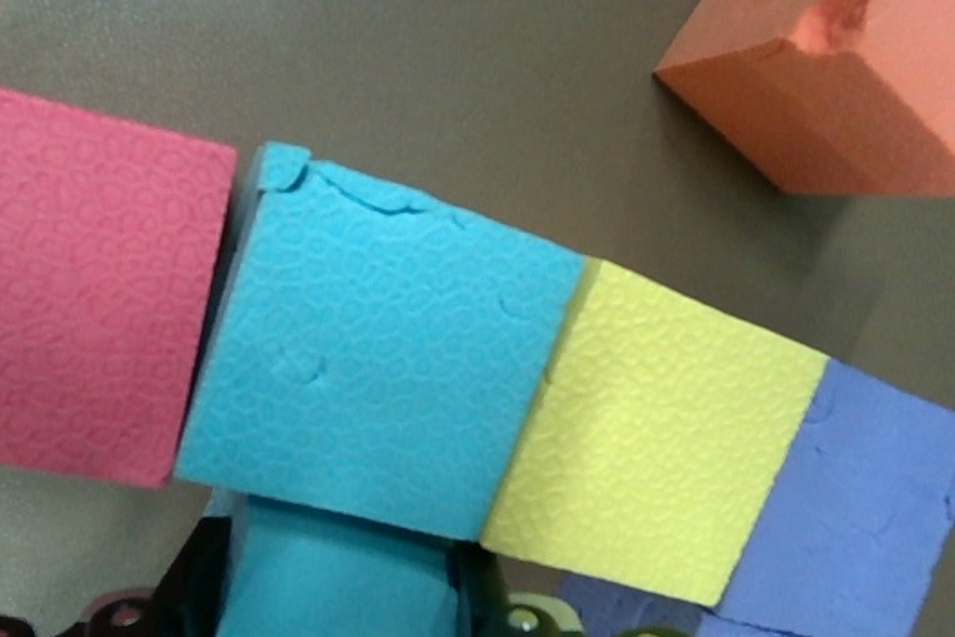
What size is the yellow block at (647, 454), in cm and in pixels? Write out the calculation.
Real span ≈ 5.7 cm
Edge pixels: (597, 575), (708, 308)
Span in the image = sqrt((708 - 597)^2 + (575 - 308)^2) = 289 px
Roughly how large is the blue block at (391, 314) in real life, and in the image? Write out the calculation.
Real span ≈ 5.8 cm
Edge pixels: (339, 510), (425, 193)
Span in the image = sqrt((425 - 339)^2 + (510 - 193)^2) = 328 px
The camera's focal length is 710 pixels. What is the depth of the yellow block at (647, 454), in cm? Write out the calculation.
Distance = focal length * real span / span in the image = 710 * 5.7 / 289 = 14.0 cm
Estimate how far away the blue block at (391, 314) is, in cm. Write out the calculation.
Distance = focal length * real span / span in the image = 710 * 5.8 / 328 = 12.6 cm
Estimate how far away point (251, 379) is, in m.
0.118
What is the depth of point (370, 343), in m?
0.122
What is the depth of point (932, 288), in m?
0.229
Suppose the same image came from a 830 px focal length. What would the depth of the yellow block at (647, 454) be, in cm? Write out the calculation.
Distance = focal length * real span / span in the image = 830 * 5.7 / 289 = 16.4 cm
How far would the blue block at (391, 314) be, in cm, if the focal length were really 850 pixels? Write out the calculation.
Distance = focal length * real span / span in the image = 850 * 5.8 / 328 = 15.0 cm
